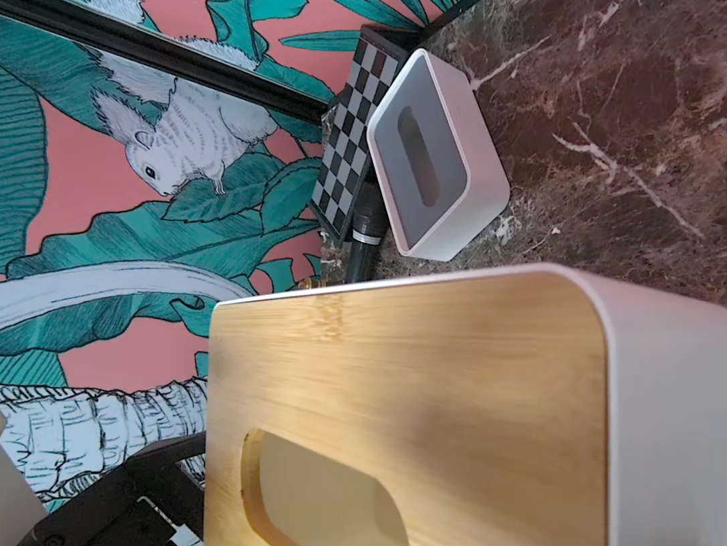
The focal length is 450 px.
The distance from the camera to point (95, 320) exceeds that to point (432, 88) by 0.19 metres.
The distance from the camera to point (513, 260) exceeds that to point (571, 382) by 0.37 metres.
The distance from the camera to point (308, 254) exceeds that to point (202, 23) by 0.14 metres.
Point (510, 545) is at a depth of 0.08 metres.
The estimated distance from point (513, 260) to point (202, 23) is 0.52 metres.
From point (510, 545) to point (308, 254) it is 0.77 metres.
